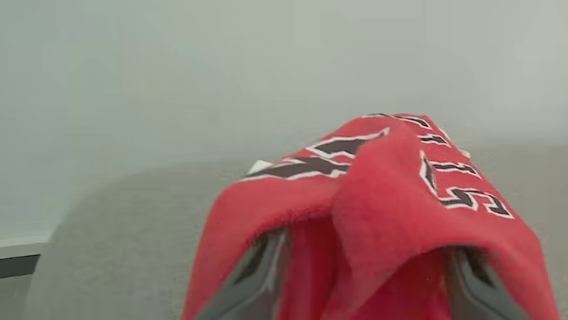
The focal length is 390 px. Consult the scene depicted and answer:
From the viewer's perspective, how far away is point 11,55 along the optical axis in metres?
0.471

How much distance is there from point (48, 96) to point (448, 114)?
55.2 centimetres

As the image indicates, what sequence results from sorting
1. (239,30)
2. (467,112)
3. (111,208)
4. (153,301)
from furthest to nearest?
(467,112) → (239,30) → (111,208) → (153,301)

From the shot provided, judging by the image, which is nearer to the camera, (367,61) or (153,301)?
(153,301)

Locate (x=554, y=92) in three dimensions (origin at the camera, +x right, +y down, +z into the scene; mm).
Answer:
(501, -134, 651)

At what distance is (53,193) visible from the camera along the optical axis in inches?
22.38

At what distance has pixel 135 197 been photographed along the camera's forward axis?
304 millimetres

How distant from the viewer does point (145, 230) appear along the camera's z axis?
0.272 meters

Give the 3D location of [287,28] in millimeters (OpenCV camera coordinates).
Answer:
(6, -161, 507)

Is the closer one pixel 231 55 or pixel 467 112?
pixel 231 55

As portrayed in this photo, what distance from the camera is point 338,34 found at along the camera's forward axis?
1.709 feet

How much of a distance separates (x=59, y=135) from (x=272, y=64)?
0.883 ft

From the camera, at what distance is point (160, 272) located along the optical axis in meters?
0.239

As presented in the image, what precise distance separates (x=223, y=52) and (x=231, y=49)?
0.40 inches

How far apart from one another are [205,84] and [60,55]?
0.149 metres

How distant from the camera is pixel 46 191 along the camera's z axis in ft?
1.854

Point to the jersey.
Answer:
(403,208)

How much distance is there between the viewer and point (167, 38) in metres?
0.490
